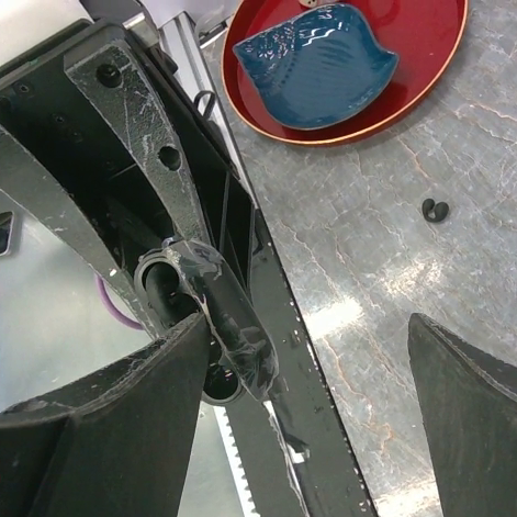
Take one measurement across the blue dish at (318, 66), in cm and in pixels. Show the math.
Physical size ~ 14.3 cm
Edge pixels: (261, 96), (374, 40)
Size in pixels = sqrt((374 - 261)**2 + (96 - 40)**2) = 126 px
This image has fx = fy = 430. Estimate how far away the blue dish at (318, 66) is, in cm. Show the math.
Depth = focal length * physical size / size in pixels = 430 * 14.3 / 126 = 48.8 cm
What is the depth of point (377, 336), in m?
0.427
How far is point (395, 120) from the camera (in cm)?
46.2
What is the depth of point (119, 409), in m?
0.079
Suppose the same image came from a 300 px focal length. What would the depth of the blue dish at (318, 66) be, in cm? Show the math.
Depth = focal length * physical size / size in pixels = 300 * 14.3 / 126 = 34.0 cm
